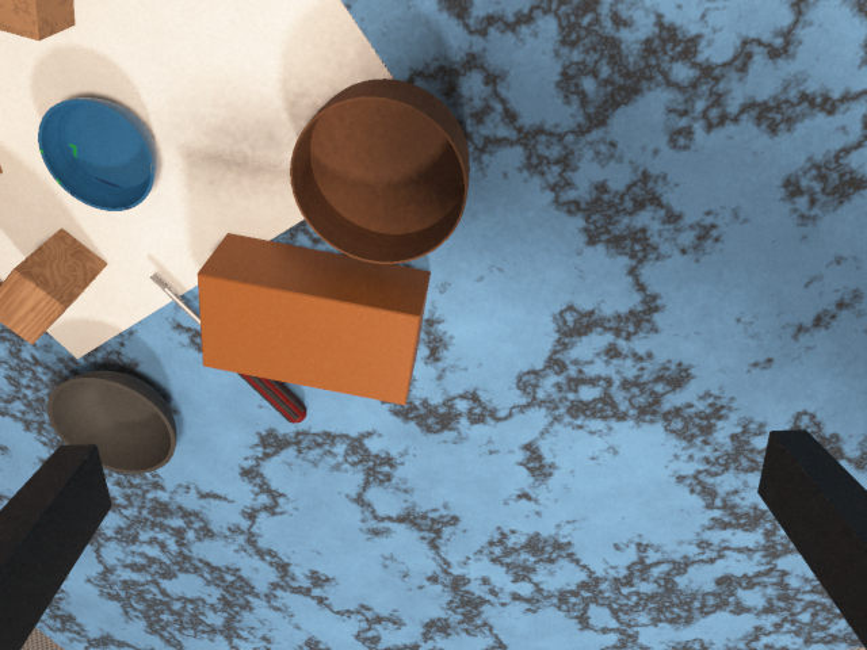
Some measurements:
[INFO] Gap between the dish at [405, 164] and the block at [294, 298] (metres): 0.017
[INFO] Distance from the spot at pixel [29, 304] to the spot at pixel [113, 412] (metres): 0.127
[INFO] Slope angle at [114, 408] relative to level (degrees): 0
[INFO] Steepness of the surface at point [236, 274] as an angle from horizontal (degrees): 89
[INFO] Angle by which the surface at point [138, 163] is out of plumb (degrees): 90
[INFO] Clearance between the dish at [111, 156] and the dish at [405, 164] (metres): 0.074
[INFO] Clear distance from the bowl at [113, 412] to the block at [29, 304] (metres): 0.040
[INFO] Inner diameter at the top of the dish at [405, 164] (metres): 0.080
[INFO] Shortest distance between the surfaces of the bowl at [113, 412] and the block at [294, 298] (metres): 0.069
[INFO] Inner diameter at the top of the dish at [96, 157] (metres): 0.055
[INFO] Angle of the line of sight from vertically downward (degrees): 36
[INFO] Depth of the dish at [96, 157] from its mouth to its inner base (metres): 0.015
